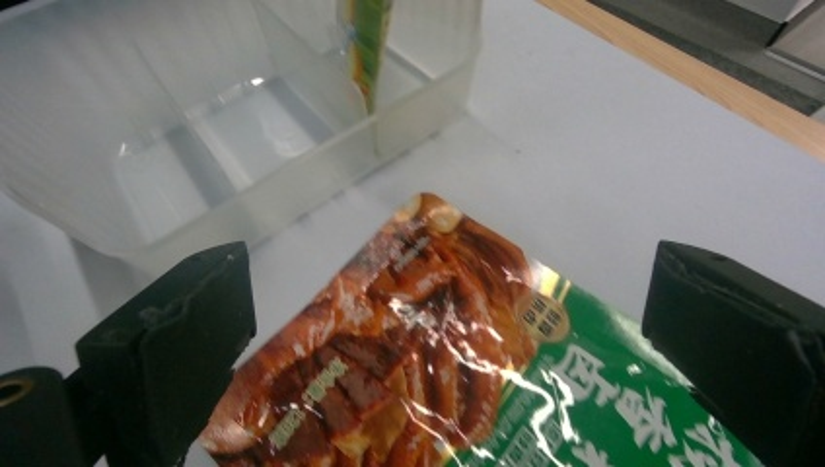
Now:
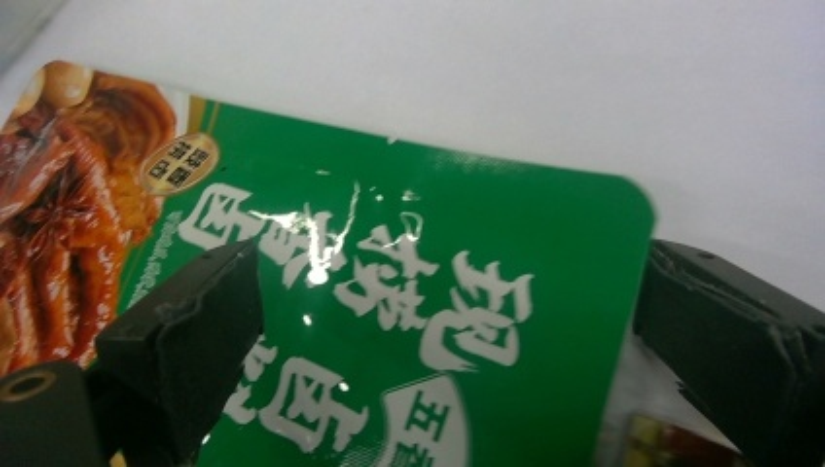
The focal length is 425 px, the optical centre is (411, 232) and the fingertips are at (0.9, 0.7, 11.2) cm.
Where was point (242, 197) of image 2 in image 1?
[597, 364]
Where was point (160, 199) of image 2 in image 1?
[535, 341]
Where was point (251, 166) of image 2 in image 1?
[596, 342]
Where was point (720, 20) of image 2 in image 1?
out of view
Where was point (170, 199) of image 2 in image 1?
[542, 344]
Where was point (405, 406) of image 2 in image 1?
out of view
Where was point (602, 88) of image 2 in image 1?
out of view
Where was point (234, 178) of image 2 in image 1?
[587, 346]
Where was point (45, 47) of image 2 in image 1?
[408, 172]
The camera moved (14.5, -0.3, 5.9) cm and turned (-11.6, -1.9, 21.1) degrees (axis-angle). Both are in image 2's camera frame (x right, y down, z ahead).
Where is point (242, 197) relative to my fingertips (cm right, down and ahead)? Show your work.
Same point in image 1: (597, 364)
Lens distortion: small
With the camera's turn undone = (597, 364) rotated by (11.6, 1.9, -21.1) degrees = (628, 201)
Disparity in x = 628 - 242 = 386 px
Pixels from centre = 628 - 411 = 217 px
Depth = (focal length × move right - pixels from centre × move ahead) / disparity = (425 × 14.5 - 217 × 5.9) / 386 = (6162.5 - 1280.3) / 386 = 4882.2 / 386 = 12.6 cm
Right of the camera = (x - centre x) × depth / focal length = (242 - 411) × 12.6 / 425 = -5.0 cm
Down from the camera = (y - centre y) × depth / focal length = (197 - 232) × 12.6 / 425 = -1.0 cm
Offset = (right, down, depth) - fingertips = (-5.0, -1.0, 12.6) - (0.9, 0.7, 11.2) = (-5.9, -1.7, 1.4) cm
If I closed now, would that point be between the fingertips? no
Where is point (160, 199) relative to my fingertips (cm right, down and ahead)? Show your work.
Same point in image 1: (535, 341)
Lens distortion: small
With the camera's turn undone = (535, 341) rotated by (11.6, 1.9, -21.1) degrees = (563, 202)
Disparity in x = 563 - 160 = 403 px
Pixels from centre = 563 - 411 = 152 px
Depth = (focal length × move right - pixels from centre × move ahead) / disparity = (425 × 14.5 - 152 × 5.9) / 403 = (6162.5 - 896.8) / 403 = 5265.7 / 403 = 13.1 cm
Right of the camera = (x - centre x) × depth / focal length = (160 - 411) × 13.1 / 425 = -7.7 cm
Down from the camera = (y - centre y) × depth / focal length = (199 - 232) × 13.1 / 425 = -1.0 cm
Offset = (right, down, depth) - fingertips = (-7.7, -1.0, 13.1) - (0.9, 0.7, 11.2) = (-8.6, -1.7, 1.9) cm
If I closed now, would that point be between the fingertips? no
